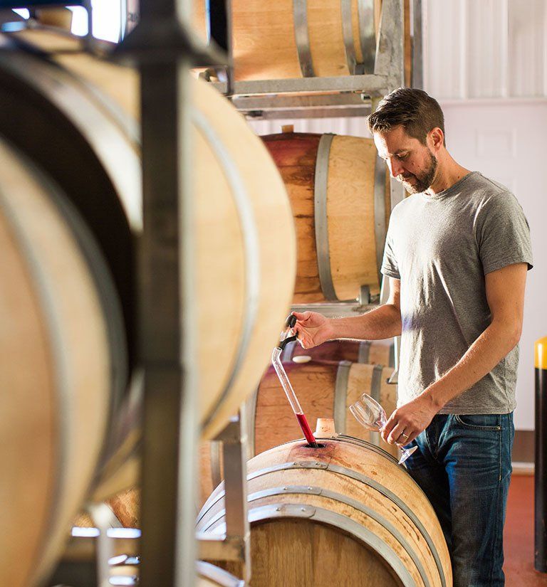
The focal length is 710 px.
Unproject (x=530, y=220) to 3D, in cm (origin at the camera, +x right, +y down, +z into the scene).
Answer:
(226, -65, 622)

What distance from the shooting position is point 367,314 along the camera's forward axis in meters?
2.78

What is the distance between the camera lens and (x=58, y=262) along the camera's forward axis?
21.3 inches

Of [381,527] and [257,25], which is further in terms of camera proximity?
[257,25]

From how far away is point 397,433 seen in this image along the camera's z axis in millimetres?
2123

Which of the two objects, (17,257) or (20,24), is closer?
(17,257)

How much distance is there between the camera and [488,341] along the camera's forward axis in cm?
216

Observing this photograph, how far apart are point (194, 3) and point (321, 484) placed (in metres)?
1.95

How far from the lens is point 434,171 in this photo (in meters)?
2.42

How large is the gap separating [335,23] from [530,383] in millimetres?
4402

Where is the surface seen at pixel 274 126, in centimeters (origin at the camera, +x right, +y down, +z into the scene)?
(1, -154, 651)

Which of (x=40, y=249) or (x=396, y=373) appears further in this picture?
(x=396, y=373)

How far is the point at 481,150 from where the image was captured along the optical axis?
636cm

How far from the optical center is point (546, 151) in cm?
627

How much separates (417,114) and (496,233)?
0.49 m

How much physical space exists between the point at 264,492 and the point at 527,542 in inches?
136

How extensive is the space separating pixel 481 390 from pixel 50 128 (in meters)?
1.92

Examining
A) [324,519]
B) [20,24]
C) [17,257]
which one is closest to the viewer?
[17,257]

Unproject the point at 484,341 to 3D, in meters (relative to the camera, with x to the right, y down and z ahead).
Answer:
(0.65, 0.15, 2.17)

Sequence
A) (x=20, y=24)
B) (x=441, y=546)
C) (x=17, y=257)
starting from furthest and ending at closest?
(x=441, y=546) → (x=20, y=24) → (x=17, y=257)

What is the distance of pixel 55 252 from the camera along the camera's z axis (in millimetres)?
542

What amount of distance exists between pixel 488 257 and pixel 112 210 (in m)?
1.81

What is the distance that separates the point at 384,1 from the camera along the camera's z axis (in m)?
2.77
